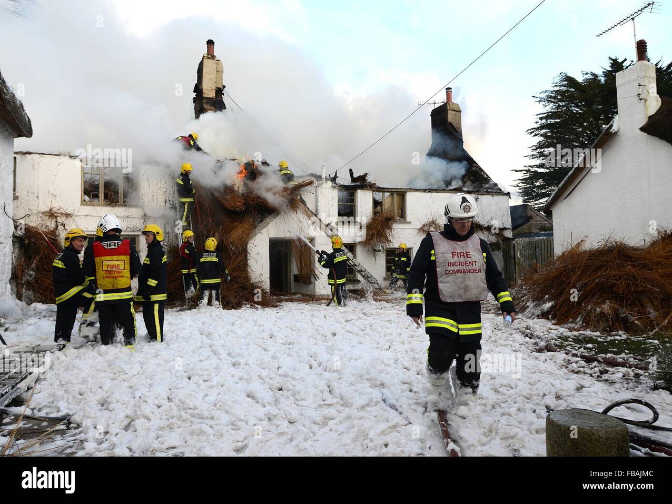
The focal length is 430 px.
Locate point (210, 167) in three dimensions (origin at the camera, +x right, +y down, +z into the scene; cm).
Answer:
(-396, -267, 1375)

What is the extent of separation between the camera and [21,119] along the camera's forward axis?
343 inches

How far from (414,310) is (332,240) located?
7.53 m

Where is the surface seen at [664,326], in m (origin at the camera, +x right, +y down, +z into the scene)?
(5.47, 1.25, 7.20)

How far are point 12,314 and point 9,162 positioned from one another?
332cm

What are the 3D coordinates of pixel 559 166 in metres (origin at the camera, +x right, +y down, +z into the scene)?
(15.91, -6.13, 30.90)

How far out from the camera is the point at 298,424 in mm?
3886

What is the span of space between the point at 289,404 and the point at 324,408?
1.21ft

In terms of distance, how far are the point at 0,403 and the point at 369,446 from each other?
3.34m

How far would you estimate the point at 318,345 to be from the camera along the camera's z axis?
6.84m

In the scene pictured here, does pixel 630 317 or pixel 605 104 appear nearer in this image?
pixel 630 317

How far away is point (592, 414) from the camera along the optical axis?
114 inches

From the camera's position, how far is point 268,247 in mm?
14328

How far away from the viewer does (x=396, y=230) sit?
1824cm

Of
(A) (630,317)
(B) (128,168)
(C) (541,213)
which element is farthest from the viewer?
(C) (541,213)

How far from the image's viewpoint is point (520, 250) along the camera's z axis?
57.1 ft

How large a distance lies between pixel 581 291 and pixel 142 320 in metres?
8.94

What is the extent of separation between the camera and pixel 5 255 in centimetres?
907

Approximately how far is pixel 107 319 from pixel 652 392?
6675mm

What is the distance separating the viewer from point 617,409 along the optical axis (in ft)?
13.6

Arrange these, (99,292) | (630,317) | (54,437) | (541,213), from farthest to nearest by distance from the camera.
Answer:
(541,213)
(630,317)
(99,292)
(54,437)

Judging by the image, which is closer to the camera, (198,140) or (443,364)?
(443,364)

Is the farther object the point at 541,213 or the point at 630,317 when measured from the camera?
the point at 541,213
